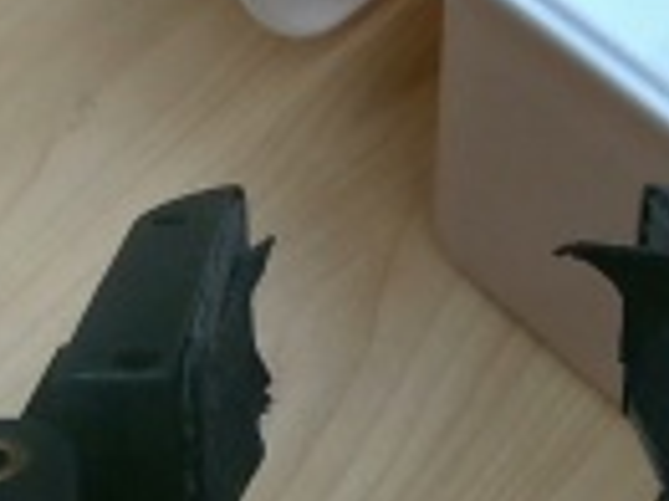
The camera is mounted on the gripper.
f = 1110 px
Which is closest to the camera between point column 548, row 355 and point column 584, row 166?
Point column 584, row 166

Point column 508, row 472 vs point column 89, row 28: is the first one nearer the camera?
Yes

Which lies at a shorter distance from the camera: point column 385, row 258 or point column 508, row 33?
Point column 508, row 33

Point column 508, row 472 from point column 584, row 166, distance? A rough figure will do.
10 centimeters

